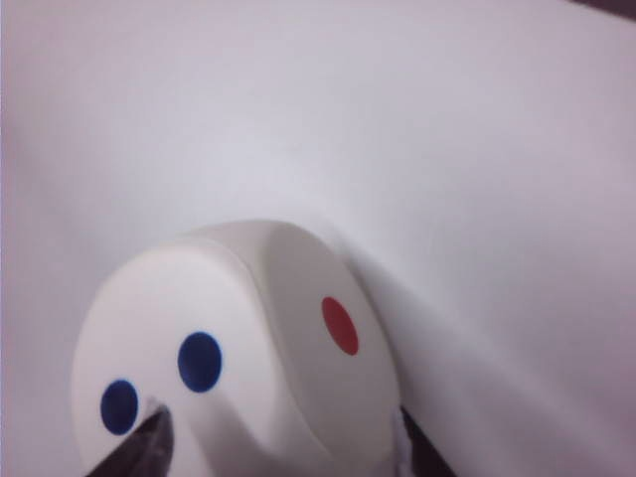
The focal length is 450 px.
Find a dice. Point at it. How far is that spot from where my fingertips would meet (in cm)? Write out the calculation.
Where the fingertips would meet: pixel (281, 413), depth ≈ 9.6 cm
Dice: pixel (237, 327), depth ≈ 12.0 cm
Ahead = object depth - fingertip depth = 12.0 - 9.6 = 2.4 cm
Right of the fingertips ≈ -1.4 cm
Down from the fingertips ≈ -1.3 cm
Total distance = √(ahead² + right² + down²) = √(2.4² + (-1.4)² + (-1.3)²) = 3.1 cm
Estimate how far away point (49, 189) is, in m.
0.32
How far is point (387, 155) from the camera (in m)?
0.22
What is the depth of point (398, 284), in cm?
20.2
